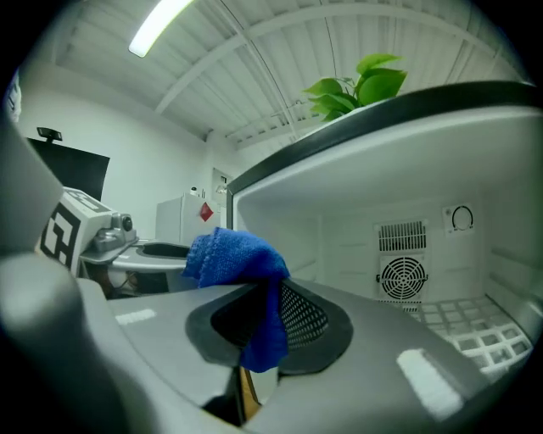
the cloth @ [237, 258] depth (mm): 84
nearer to lens (the surface at [311, 280] / the surface at [222, 291]): surface at [222, 291]
real distance the cloth @ [237, 258] to the surface at [222, 291] (mm): 24
direct distance the surface at [241, 127]–the surface at [323, 160] (mm): 2528
the surface at [217, 186] / the surface at [237, 157] distance (mm): 904
depth at the surface at [241, 127] (mm): 2004
